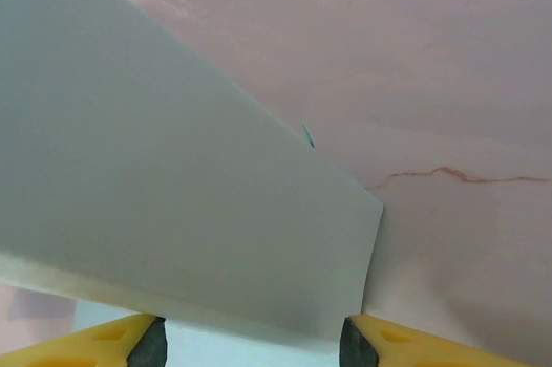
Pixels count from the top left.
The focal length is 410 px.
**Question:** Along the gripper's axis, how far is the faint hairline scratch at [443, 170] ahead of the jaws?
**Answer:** around 2.8 centimetres

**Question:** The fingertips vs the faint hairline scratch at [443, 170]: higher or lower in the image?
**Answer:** lower

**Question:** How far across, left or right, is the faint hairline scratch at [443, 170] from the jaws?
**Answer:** 4.9 centimetres to the right

